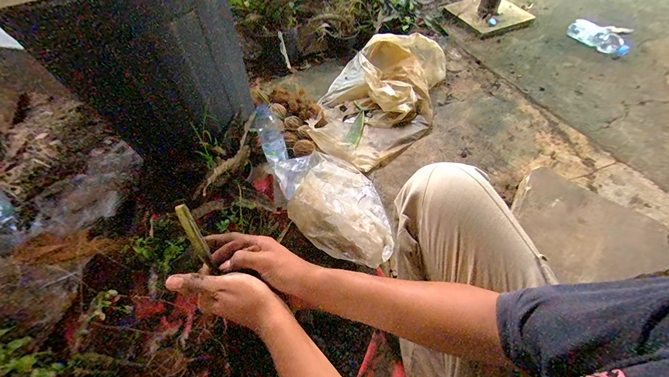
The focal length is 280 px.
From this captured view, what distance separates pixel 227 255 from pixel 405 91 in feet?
2.80

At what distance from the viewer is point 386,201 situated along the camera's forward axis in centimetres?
81.9

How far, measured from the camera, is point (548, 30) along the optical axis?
1288 mm

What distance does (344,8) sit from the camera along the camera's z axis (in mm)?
1146

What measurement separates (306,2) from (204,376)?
4.177 ft

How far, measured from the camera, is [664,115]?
91.5 centimetres

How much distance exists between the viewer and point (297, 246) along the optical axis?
73.5 cm

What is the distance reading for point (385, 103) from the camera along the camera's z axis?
0.98 metres

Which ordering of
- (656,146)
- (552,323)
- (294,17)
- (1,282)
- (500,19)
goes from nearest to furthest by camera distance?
(552,323)
(1,282)
(656,146)
(294,17)
(500,19)

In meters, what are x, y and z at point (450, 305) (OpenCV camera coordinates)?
(0.128, 0.129, 0.313)

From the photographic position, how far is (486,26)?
4.226 feet

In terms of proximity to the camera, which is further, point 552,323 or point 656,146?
point 656,146

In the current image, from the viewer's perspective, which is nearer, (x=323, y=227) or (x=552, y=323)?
(x=552, y=323)

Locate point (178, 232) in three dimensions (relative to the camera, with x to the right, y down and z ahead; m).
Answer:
(-0.369, 0.104, 0.669)

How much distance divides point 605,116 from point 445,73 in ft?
1.76

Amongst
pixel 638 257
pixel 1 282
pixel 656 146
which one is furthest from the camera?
pixel 656 146

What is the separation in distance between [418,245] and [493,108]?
2.751 feet

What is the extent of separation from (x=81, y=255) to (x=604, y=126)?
148.9cm

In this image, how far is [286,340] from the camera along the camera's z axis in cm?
29.0

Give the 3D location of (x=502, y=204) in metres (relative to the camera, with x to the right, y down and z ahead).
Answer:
(0.221, 0.021, 0.373)

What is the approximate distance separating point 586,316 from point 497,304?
7.9 centimetres

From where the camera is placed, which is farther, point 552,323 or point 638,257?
point 638,257

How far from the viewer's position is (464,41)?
1259 millimetres
